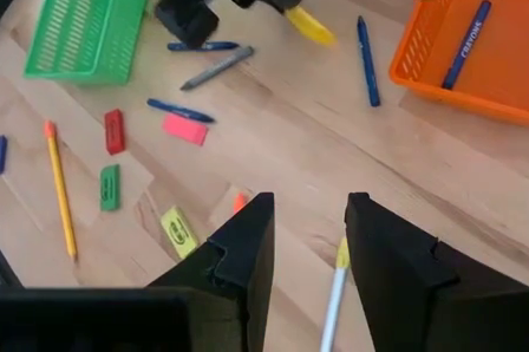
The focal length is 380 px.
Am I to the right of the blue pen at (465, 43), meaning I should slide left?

no

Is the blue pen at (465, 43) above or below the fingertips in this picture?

above

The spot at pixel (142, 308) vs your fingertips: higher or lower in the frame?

lower

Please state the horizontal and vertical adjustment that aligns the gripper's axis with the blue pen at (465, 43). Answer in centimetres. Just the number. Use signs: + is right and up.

13.8, 2.3

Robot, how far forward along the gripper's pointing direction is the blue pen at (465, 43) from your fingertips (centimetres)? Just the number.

21.6

